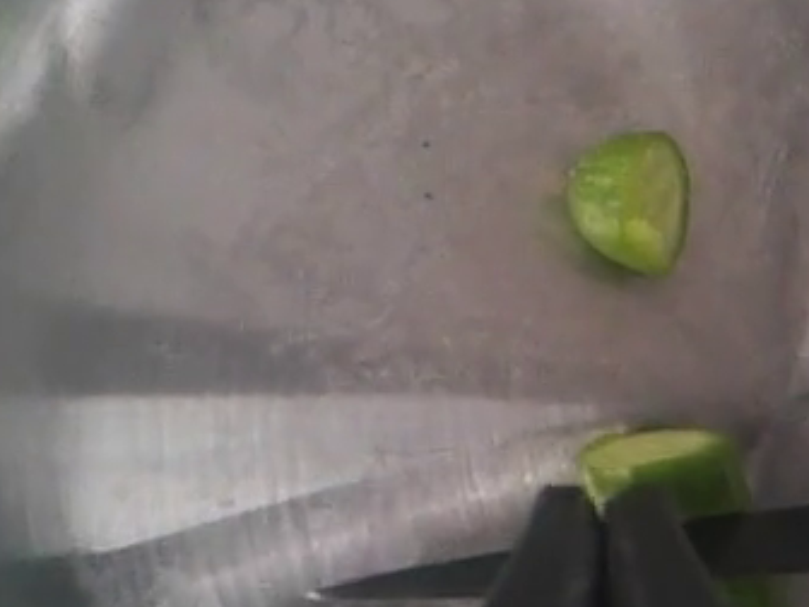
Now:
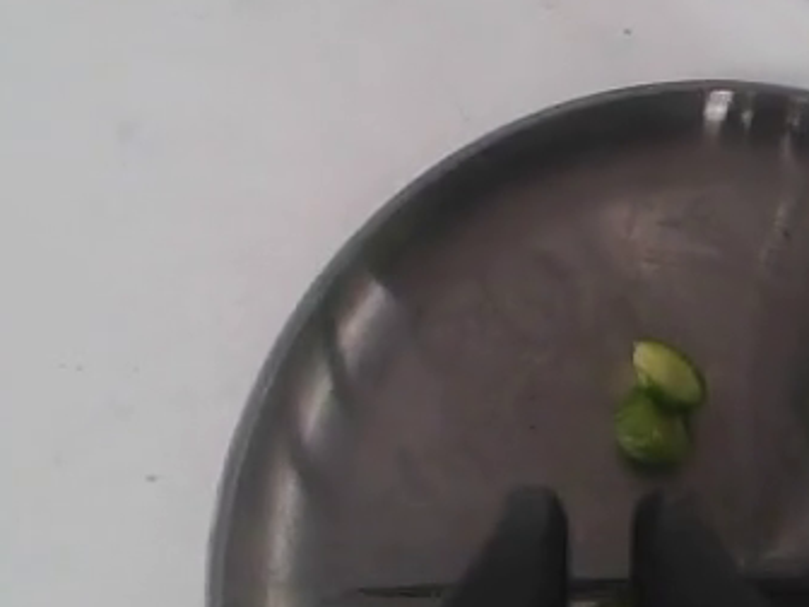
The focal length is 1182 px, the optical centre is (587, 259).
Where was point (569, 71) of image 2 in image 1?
out of view
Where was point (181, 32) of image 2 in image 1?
out of view
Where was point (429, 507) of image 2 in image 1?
on the gripper
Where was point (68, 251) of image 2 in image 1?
out of view
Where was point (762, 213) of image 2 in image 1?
out of view
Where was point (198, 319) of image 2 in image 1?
out of view
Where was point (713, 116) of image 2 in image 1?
out of view
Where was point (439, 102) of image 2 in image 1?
out of view
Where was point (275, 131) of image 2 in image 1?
out of view
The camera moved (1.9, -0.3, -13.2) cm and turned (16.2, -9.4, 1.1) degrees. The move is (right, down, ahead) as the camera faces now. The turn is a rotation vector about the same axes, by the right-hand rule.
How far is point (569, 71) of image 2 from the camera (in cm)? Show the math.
In image 1: out of view, so can't triangulate
Depth by eye ≈ 35.5 cm
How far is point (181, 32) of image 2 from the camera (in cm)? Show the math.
In image 1: out of view, so can't triangulate
Depth by eye ≈ 34.6 cm
